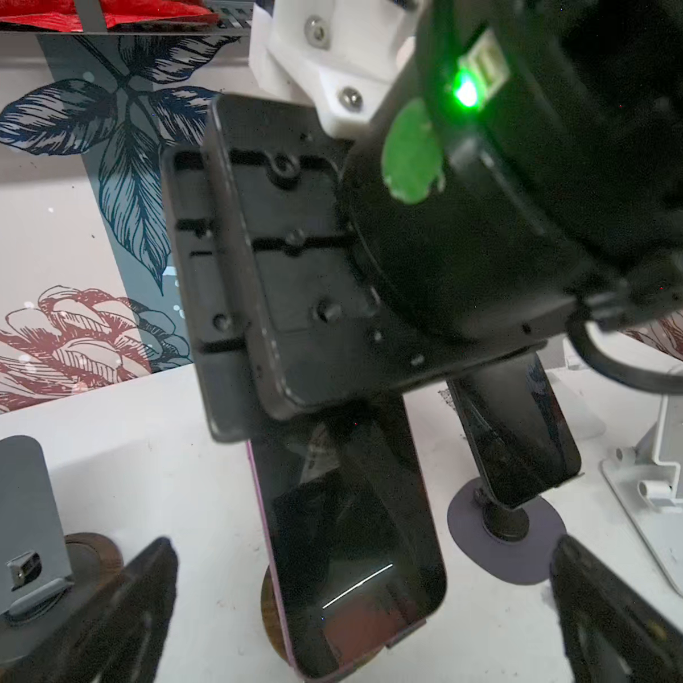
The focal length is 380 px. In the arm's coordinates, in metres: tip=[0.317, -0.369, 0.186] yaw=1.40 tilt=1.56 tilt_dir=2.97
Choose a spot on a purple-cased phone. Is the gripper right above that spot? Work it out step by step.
Purple-cased phone: at (348, 533)
Going straight down, the gripper lands at: (356, 555)
Offset right in the picture ≈ -0.004 m
Offset up in the picture ≈ 0.042 m
Picture right, in the arm's axes = (cos(yaw), sin(yaw)) = (cos(1.40), sin(1.40)) = (0.170, 0.985)
Picture up, in the arm's axes = (-sin(yaw), cos(yaw)) = (-0.985, 0.170)
Move = offset right * picture right + offset up * picture up = -0.004 * (0.170, 0.985) + 0.042 * (-0.985, 0.170) = (-0.042, 0.003) m
Goal = tip + move = (0.317, -0.369) + (-0.042, 0.003) = (0.275, -0.366) m
Length of the move = sqrt((-0.042)^2 + 0.003^2) = 0.042 m
Lined up (within 0.02 m)? 0.042 >= 0.02, so no
